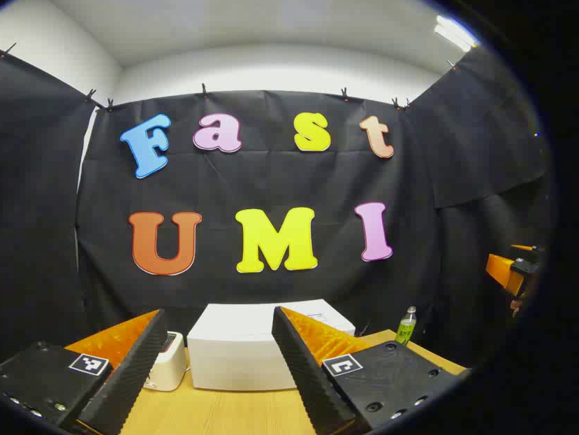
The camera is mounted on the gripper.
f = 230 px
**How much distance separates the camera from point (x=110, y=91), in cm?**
104.0 centimetres from the camera.

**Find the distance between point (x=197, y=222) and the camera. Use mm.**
Maybe 794 millimetres.

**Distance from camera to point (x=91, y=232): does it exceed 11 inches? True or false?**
true

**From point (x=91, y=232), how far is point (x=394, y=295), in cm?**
Looks like 139.6 centimetres.

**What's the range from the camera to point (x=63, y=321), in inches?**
17.7 inches, roughly.

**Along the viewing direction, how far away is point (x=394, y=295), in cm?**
Around 90.4 centimetres.

